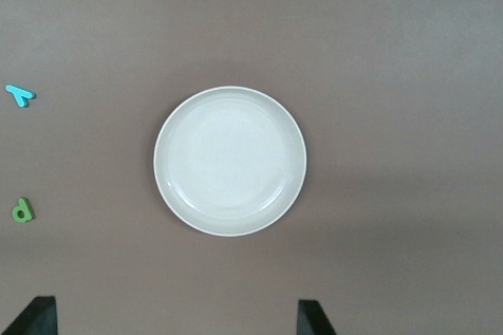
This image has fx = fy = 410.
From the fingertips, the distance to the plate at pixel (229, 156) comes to 39 centimeters.
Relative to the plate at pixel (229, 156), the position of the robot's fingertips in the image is lower.
